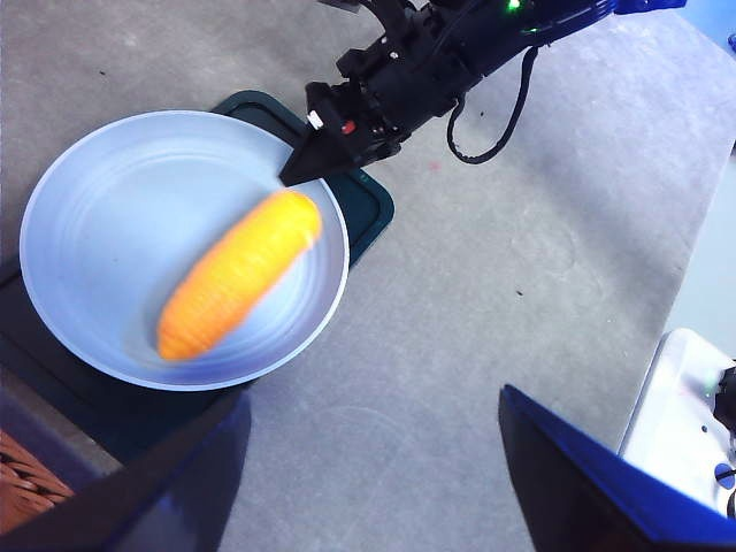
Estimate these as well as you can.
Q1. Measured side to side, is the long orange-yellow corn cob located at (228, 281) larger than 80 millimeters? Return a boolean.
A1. false

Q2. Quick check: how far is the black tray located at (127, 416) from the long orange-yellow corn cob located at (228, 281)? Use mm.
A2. 100 millimeters

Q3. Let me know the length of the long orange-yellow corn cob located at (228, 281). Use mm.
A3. 142 millimeters

